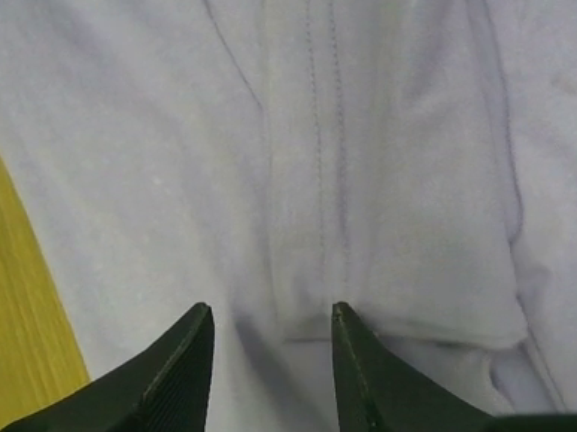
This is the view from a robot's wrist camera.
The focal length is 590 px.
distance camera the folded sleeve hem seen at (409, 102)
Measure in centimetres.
14.8cm.
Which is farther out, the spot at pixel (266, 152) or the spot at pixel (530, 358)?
That's the spot at pixel (266, 152).
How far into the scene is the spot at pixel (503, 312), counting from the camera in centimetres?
Roughly 13.9cm.
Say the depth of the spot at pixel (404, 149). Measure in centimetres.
Approximately 15.0cm.
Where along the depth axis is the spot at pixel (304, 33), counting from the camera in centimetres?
16.7cm, roughly.
